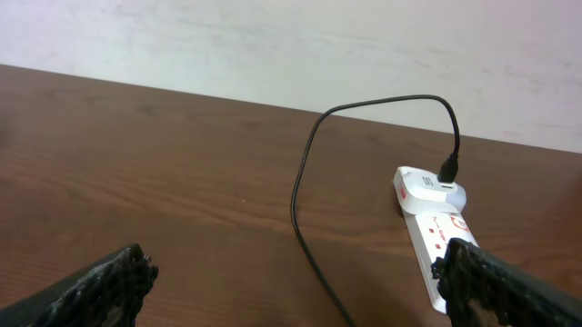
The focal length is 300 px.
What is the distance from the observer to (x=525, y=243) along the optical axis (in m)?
0.357

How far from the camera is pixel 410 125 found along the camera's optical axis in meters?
0.606

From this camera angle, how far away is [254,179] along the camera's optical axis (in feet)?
1.309

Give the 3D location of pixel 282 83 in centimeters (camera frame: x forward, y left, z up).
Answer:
(59.6, 1.2, 15.9)

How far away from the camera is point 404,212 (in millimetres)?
356

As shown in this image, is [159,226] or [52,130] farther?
[52,130]

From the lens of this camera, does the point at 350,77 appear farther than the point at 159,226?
Yes

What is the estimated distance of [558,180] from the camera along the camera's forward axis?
1.618 feet

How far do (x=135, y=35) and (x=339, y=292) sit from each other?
60.2cm

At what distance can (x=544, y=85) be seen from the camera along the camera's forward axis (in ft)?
1.747

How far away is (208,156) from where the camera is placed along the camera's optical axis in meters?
0.434

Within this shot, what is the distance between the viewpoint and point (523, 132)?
0.583 metres

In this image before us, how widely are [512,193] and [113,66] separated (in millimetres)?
781

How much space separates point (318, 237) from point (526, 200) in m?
0.341

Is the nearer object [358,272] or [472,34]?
[358,272]

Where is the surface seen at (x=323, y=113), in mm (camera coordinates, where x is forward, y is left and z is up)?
(618, -73, 102)

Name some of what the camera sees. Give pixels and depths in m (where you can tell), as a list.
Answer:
- pale wall (272, 36): 0.552 m
- socket (435, 231): 0.315 m
- cable (298, 182)

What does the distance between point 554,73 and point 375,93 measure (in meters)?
0.308
